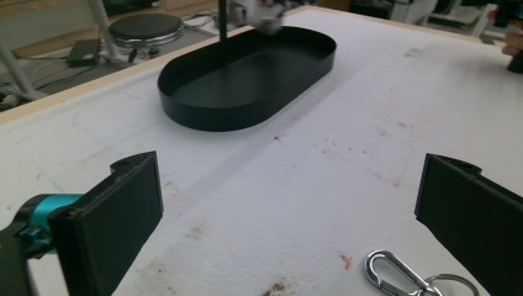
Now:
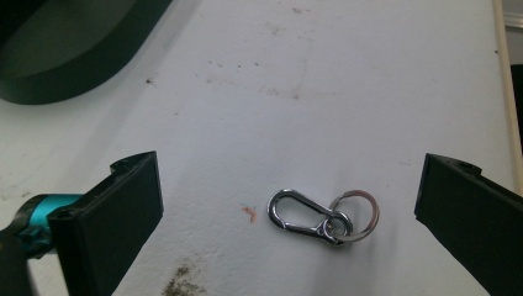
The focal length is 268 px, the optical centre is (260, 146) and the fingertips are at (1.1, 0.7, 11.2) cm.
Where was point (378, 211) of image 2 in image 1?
out of view
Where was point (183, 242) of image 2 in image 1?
[283, 263]
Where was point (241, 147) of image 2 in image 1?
[344, 207]
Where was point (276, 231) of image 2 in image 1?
[369, 284]
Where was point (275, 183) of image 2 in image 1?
[372, 245]
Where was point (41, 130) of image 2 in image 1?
[189, 145]
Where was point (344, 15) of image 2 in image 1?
[444, 138]
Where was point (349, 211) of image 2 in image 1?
[443, 292]
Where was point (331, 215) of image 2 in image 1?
[425, 288]
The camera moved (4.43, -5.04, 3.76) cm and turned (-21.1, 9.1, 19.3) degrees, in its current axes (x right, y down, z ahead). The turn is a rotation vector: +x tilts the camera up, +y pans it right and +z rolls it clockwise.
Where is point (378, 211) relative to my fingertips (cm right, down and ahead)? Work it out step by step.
Same point in image 1: out of view, so can't triangulate
Depth ≈ 15.1 cm
Right of the camera = (x - centre x) × depth / focal length = (378 - 260) × 15.1 / 268 = 6.6 cm
Down from the camera = (y - centre y) × depth / focal length = (211 - 146) × 15.1 / 268 = 3.7 cm
Offset = (right, down, depth) - fingertips = (6.6, 3.7, 15.1) - (1.1, 0.7, 11.2) = (5.5, 3.0, 3.9) cm
Would the fingertips close on that exact spot? no
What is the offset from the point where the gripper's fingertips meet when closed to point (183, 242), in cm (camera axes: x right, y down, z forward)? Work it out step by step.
Same point in image 1: (283, 263)
Lens distortion: small
With the camera's turn undone = (283, 263) rotated by (21.1, -9.1, -19.3) degrees = (259, 153)
Shift in y = 153 - 242 = -89 px
Pixels from centre = 153 - 146 = 7 px
Depth = (focal length × move down - pixels from centre × move ahead) / shift = (268 × (-5.04) - 7 × 3.76) / (-89) = (-1350.72 - 26.32) / (-89) = -1377.04 / (-89) = 15.5 cm
Right of the camera = (x - centre x) × depth / focal length = (183 - 260) × 15.5 / 268 = -4.5 cm
Down from the camera = (y - centre y) × depth / focal length = (242 - 146) × 15.5 / 268 = 5.6 cm
Offset = (right, down, depth) - fingertips = (-4.5, 5.6, 15.5) - (1.1, 0.7, 11.2) = (-5.6, 4.9, 4.3) cm
Would the fingertips close on that exact spot? no
